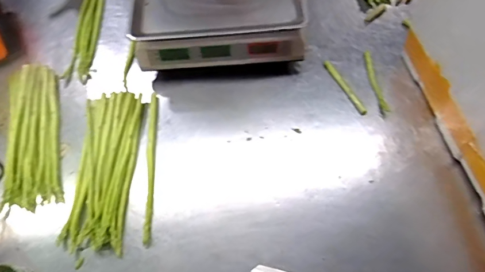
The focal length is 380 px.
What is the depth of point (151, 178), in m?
0.718
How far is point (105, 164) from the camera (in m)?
0.703
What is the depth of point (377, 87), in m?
0.759
